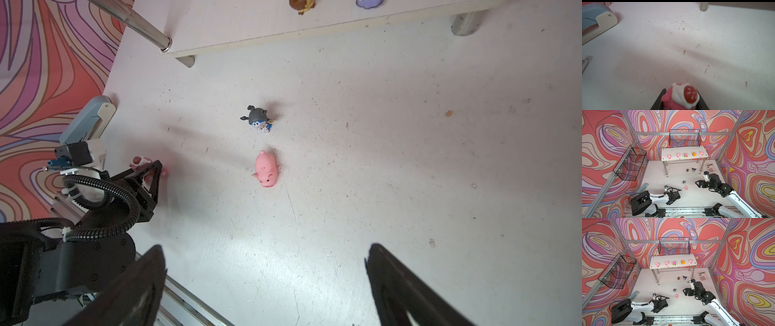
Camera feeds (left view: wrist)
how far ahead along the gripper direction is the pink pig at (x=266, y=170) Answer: About 0.197 meters.
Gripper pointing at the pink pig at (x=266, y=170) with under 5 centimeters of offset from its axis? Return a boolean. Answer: false
